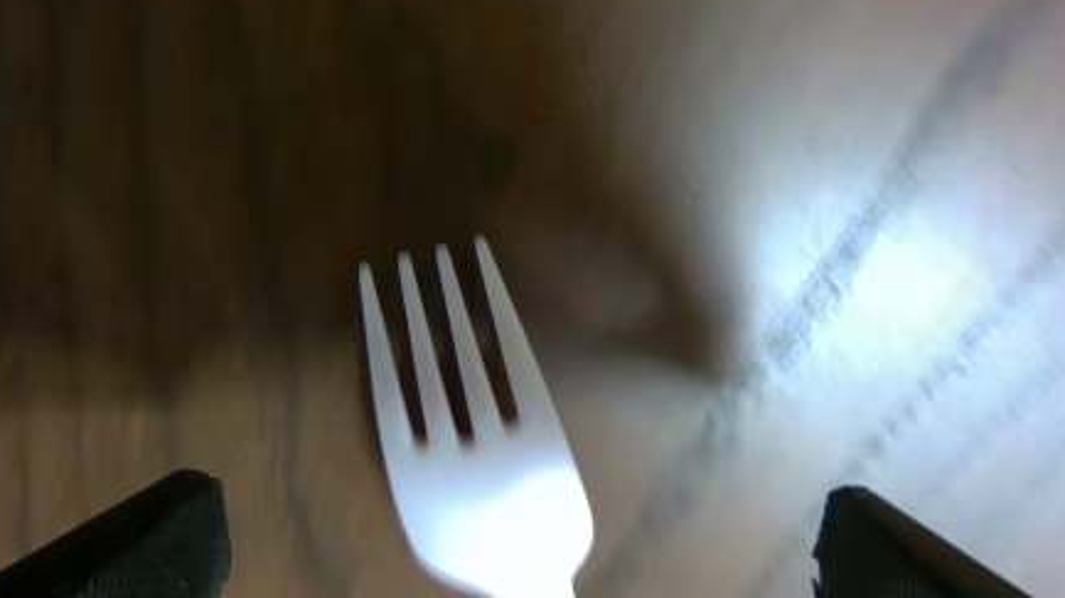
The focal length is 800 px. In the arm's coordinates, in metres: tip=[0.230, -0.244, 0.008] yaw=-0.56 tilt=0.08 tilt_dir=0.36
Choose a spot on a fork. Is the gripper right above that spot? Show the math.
Fork: at (488, 490)
Spot straight below the gripper: (509, 443)
Offset right in the image ~ -0.003 m
Offset up in the image ~ -0.008 m
Image right, in the arm's axes = (cos(yaw), sin(yaw)) = (cos(-0.56), sin(-0.56)) = (0.847, -0.531)
Image up, in the arm's axes = (-sin(yaw), cos(yaw)) = (0.531, 0.847)
Move = offset right * image right + offset up * image up = -0.003 * (0.847, -0.531) + (-0.008) * (0.531, 0.847) = (-0.007, -0.005) m
Goal = tip + move = (0.230, -0.244) + (-0.007, -0.005) = (0.223, -0.249) m
Length of the move = sqrt((-0.007)**2 + (-0.005)**2) = 0.009 m
Lined up (within 0.02 m)? 0.009 < 0.02, so yes
